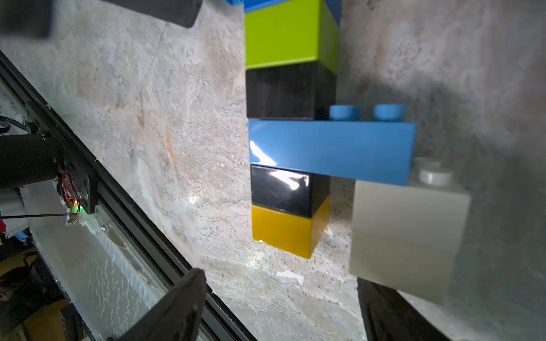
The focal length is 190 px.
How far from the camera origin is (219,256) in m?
0.17

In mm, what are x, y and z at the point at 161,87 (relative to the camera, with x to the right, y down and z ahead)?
(-88, -57, 145)

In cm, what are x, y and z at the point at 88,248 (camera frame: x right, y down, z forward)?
(-32.3, 12.7, 32.6)

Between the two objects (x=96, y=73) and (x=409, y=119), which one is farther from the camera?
(x=96, y=73)

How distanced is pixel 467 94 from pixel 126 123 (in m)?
0.24

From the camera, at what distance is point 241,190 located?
0.14 meters

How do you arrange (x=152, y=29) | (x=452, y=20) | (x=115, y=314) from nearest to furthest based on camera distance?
1. (x=452, y=20)
2. (x=152, y=29)
3. (x=115, y=314)

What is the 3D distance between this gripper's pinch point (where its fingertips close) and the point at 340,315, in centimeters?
6.1

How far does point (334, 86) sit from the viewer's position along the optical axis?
86mm

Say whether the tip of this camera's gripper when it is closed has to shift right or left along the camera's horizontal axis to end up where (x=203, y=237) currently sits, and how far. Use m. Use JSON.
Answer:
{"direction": "left", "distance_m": 0.066}

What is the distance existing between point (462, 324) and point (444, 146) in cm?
8.3

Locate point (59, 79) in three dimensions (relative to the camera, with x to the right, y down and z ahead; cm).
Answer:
(-24.5, -9.3, 21.5)

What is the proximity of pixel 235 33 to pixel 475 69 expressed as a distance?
0.11 meters

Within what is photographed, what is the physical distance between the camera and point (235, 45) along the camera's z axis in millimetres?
109

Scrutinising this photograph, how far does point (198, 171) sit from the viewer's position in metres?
0.15

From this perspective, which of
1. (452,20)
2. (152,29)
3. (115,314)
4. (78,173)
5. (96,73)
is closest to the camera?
(452,20)

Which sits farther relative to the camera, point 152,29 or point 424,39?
point 152,29

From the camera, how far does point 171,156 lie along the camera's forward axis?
0.16 m

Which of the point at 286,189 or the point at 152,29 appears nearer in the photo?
the point at 286,189

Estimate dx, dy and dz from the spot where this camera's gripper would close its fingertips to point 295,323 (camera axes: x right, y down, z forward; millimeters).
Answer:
(12, 58, 49)

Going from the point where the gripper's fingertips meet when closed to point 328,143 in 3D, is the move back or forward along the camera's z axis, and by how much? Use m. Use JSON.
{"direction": "back", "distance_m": 0.025}

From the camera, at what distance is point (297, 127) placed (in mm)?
74

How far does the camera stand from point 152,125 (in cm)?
16.2

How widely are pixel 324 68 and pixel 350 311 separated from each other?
13.0 centimetres

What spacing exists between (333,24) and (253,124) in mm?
48

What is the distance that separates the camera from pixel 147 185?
0.19 m

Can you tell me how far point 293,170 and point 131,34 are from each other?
16.5 cm
